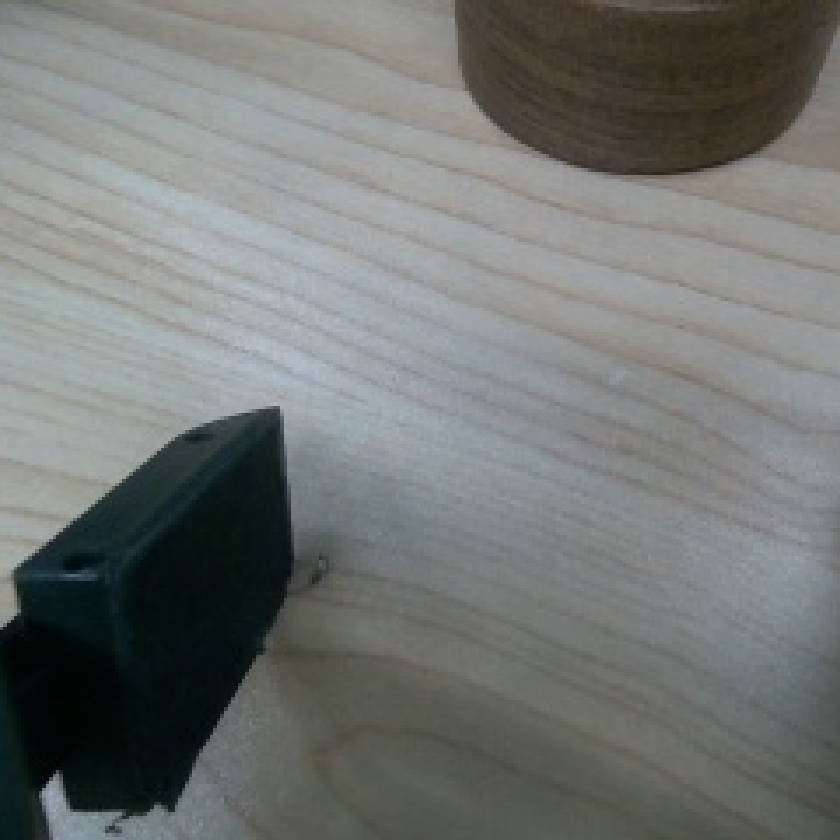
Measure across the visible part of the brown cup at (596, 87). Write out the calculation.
Physical span ≈ 6.1 cm
Edges: (467, 87), (813, 87)
Apparent span = 813 - 467 = 346 px
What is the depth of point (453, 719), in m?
0.093
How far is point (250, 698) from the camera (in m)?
0.094
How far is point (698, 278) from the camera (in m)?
0.123
